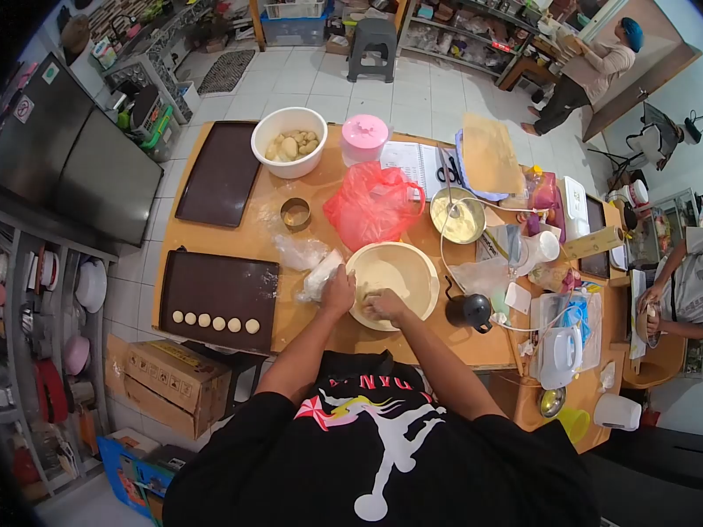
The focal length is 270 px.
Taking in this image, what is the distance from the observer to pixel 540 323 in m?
0.661

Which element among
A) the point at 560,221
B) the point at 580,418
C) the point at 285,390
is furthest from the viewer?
the point at 560,221

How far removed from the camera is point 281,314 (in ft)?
2.258

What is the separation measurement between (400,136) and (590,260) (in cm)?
94.8

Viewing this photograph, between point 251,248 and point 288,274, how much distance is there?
0.436 feet

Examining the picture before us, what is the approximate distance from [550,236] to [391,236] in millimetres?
479

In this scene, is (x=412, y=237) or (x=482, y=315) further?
(x=412, y=237)

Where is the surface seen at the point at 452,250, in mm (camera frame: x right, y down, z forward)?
(285, -39, 730)

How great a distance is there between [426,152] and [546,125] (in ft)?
6.489

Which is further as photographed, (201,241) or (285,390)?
(201,241)

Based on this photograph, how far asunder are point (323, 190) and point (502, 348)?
2.340 feet

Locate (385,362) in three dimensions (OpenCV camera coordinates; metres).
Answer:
(0.062, 0.185, 0.483)

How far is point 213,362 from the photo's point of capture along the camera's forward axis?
869 millimetres

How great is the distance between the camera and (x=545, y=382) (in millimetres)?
584

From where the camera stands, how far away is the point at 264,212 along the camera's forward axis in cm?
73.9

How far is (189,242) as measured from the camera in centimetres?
70.9

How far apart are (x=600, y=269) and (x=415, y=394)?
3.620 feet

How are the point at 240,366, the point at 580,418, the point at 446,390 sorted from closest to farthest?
the point at 446,390
the point at 580,418
the point at 240,366

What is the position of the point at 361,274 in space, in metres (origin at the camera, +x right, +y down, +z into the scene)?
(0.026, 0.029, 0.702)

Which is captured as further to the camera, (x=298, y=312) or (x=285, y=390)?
(x=298, y=312)

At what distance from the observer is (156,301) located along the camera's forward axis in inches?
26.07

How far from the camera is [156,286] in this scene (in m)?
0.671

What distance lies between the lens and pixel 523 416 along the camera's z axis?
63.7 centimetres
